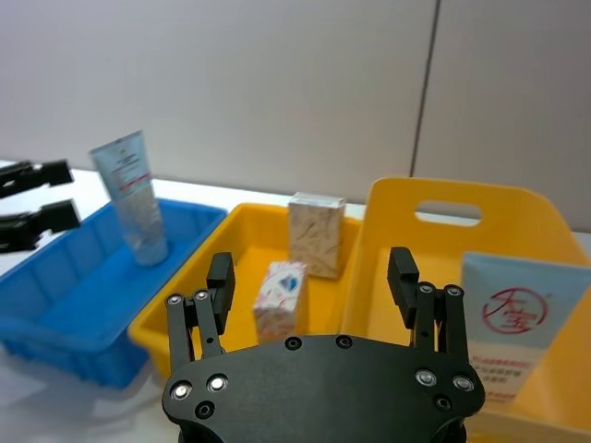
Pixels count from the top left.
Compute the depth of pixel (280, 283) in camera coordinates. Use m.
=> around 0.288 metres
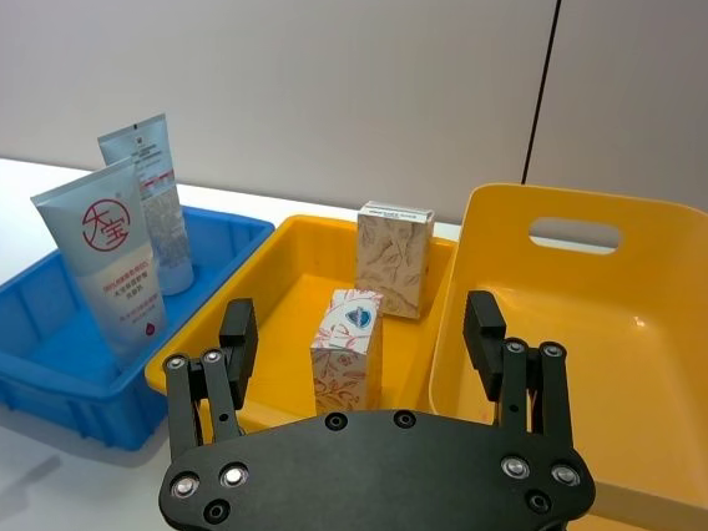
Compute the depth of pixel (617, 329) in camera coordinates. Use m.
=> around 0.440 metres
